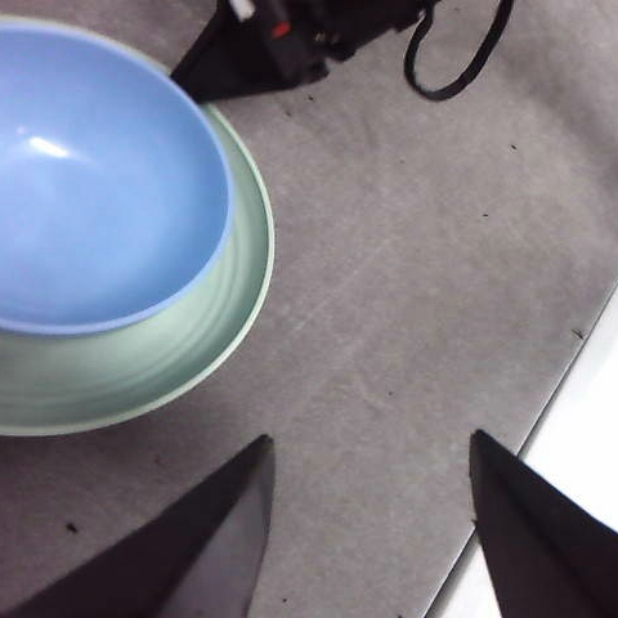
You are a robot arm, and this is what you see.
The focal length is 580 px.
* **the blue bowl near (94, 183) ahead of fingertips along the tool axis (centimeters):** 19.2
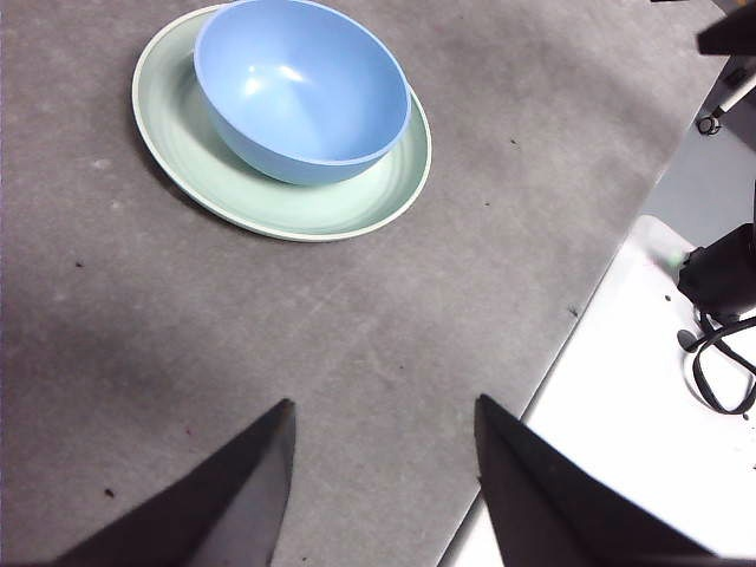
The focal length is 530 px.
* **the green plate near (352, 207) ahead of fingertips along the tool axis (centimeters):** 26.6
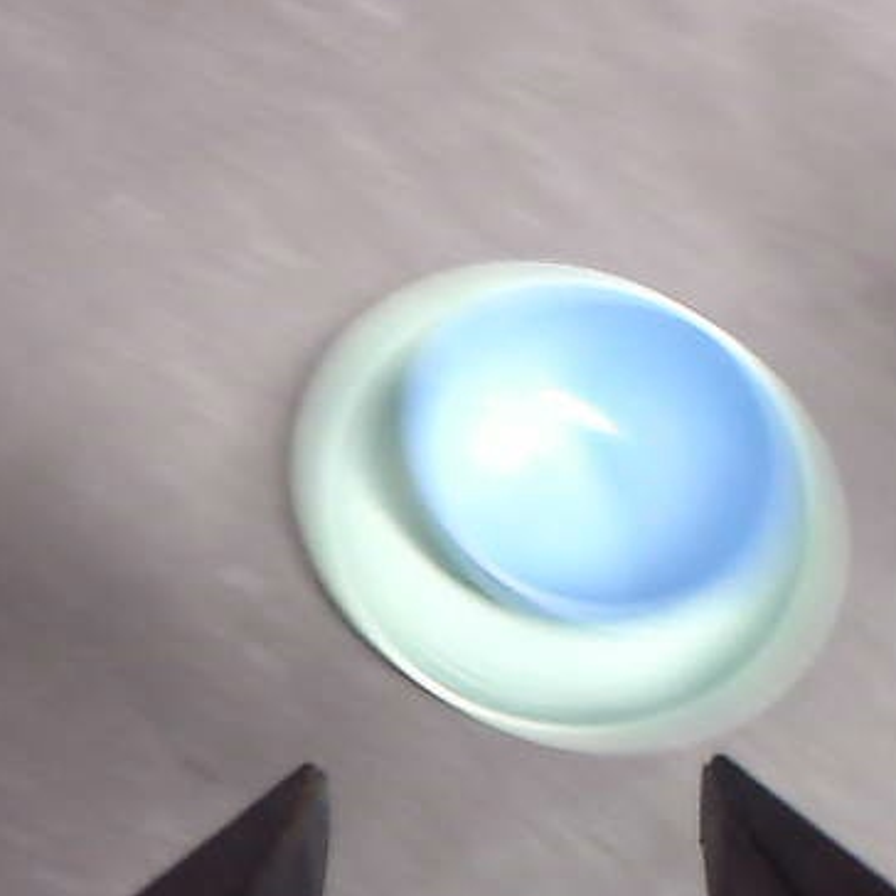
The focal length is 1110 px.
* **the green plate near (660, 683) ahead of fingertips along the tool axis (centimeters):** 26.5
